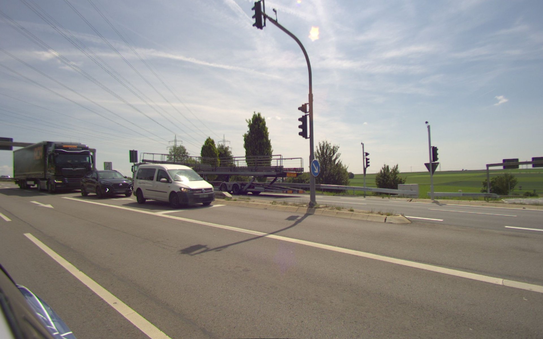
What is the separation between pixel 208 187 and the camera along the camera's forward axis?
463 inches

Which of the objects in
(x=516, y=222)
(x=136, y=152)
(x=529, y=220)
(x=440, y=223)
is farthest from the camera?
(x=136, y=152)

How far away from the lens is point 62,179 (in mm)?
20871

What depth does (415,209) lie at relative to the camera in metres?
11.7

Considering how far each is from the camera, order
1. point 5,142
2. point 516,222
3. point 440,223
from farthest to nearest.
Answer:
point 5,142 > point 516,222 > point 440,223

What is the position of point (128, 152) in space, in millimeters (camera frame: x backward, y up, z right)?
(-20739, 1182, -10188)

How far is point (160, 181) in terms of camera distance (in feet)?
38.5

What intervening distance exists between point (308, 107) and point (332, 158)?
2127cm

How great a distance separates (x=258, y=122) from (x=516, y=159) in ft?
160

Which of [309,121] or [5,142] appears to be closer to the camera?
[309,121]

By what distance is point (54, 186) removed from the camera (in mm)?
20637

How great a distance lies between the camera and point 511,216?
9.77 meters

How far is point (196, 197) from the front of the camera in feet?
36.8

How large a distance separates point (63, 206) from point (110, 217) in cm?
530

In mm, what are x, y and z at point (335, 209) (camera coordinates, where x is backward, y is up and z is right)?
(-9314, -1327, 2261)

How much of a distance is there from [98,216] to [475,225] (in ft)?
37.9

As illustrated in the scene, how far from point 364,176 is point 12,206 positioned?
23.2m

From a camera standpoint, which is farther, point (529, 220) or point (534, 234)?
point (529, 220)

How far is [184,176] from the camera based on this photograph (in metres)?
13.2

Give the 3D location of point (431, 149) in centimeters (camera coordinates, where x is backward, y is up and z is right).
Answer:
(-1617, 107, 939)

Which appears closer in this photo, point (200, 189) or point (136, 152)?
point (200, 189)

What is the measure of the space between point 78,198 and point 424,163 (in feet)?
67.7

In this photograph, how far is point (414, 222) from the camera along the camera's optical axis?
25.7 ft
